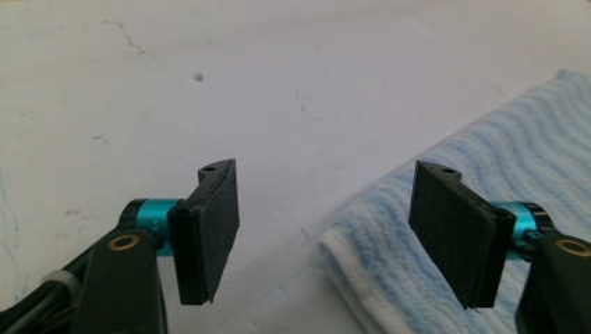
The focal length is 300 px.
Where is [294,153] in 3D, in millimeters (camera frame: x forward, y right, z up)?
(148, 0, 7)

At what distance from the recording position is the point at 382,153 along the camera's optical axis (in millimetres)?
160

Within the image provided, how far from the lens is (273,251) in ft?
0.388

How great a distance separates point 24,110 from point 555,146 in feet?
0.949

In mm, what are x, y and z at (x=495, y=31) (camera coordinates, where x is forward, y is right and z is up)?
(280, 187, 127)

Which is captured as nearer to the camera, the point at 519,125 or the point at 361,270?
the point at 361,270

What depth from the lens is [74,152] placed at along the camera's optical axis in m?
0.125

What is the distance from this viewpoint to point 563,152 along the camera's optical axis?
190 millimetres

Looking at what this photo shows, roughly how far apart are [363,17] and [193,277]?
24.1cm

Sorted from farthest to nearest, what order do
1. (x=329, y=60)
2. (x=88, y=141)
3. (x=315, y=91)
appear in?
(x=329, y=60)
(x=315, y=91)
(x=88, y=141)

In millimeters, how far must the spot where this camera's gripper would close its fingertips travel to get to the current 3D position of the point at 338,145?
49

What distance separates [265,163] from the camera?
14.2 cm

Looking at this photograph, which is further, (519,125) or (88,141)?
(519,125)

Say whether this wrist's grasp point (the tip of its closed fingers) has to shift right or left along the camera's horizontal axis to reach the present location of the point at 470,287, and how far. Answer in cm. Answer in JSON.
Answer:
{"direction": "right", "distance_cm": 3.1}

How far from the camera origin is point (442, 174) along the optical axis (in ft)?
0.290

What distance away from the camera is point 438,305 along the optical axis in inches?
3.92

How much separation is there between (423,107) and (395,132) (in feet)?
0.116

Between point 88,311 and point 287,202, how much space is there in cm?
9.1

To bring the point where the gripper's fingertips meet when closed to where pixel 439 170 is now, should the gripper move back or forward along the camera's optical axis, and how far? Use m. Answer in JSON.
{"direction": "back", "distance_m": 0.020}

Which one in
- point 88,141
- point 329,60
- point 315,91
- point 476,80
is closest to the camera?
point 88,141

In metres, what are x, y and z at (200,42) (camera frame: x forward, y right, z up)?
(0.183, -0.058, 0.076)

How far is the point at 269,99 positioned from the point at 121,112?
0.073m

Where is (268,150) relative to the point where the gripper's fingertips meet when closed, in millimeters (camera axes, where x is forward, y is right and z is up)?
(35, -23, 10)

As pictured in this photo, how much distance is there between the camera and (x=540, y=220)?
7.1 cm

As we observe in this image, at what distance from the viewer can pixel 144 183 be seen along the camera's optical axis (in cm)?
12.4

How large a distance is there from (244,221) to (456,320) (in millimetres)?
81

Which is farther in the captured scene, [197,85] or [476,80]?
[476,80]
